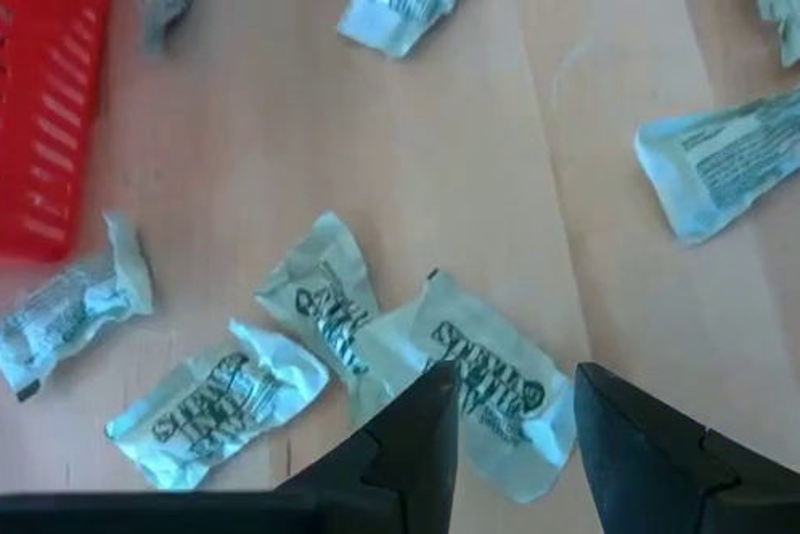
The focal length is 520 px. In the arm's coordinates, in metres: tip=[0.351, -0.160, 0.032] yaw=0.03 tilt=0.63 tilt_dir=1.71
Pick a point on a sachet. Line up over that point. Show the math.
Sachet: at (518, 433)
Where the gripper would land: (518, 392)
Gap right in the picture ≈ 0.000 m
Gap up in the picture ≈ -0.010 m
Picture right, in the arm's axes = (cos(yaw), sin(yaw)) = (cos(0.03), sin(0.03)) = (1.000, 0.030)
Picture up, in the arm's axes = (-sin(yaw), cos(yaw)) = (-0.030, 1.000)
Move = gap right × picture right + gap up × picture up = 0.000 × (1.000, 0.030) + (-0.010) × (-0.030, 1.000) = (0.000, -0.010) m
New position = tip + move = (0.351, -0.160) + (0.000, -0.010) = (0.351, -0.170) m
Length of the move = √(0.000² + (-0.010)²) = 0.010 m
Lined up before the move (within 0.02 m)? 0.010 < 0.02, so yes
